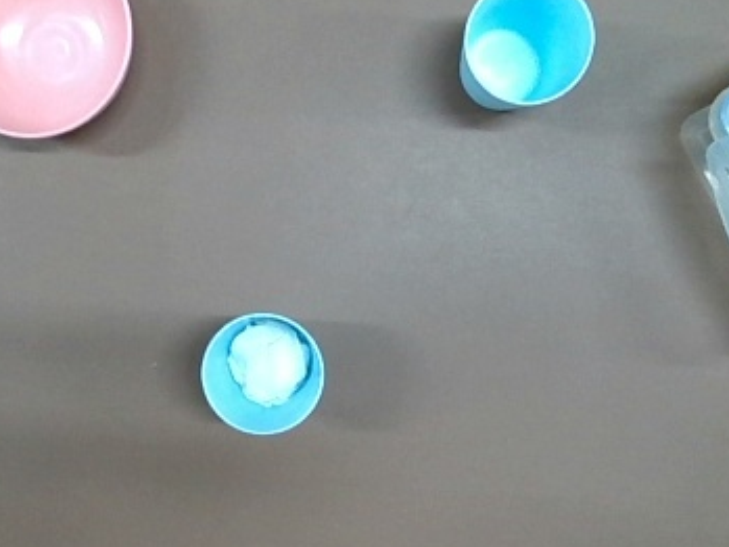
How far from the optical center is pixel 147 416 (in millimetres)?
573

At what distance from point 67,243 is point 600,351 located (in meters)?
0.388

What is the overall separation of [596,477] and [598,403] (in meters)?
0.054

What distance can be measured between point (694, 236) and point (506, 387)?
0.167m

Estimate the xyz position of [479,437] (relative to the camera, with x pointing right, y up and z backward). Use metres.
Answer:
(0.082, -0.119, -0.585)

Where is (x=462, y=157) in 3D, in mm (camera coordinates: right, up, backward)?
(67, 80, -578)

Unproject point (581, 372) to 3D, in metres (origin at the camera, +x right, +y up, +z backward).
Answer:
(0.154, -0.071, -0.587)

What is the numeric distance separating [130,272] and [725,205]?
399mm

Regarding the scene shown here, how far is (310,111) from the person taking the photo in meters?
0.572

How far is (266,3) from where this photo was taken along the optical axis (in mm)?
567

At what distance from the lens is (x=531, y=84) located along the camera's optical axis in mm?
572

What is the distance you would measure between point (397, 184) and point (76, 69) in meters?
0.237

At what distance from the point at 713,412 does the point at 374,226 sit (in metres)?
0.276

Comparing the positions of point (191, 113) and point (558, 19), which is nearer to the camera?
point (558, 19)

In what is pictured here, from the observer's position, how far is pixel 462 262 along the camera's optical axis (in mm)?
580

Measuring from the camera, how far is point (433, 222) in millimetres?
578

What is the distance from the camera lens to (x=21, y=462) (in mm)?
570

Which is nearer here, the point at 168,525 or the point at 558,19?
the point at 558,19

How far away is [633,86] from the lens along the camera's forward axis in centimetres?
58.1

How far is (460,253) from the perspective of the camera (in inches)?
22.84
